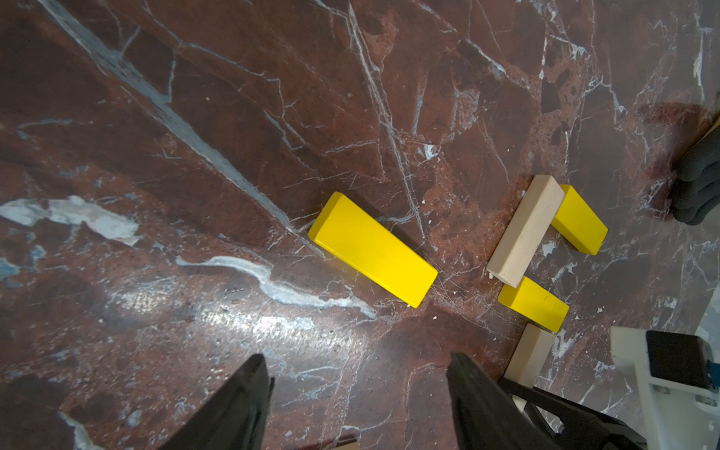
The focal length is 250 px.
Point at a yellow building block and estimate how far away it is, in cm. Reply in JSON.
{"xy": [346, 231], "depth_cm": 14.5}
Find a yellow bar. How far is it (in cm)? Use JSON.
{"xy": [526, 299], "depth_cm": 22.7}
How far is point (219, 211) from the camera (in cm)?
13.1
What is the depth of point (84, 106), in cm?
10.5
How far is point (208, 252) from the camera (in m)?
0.133
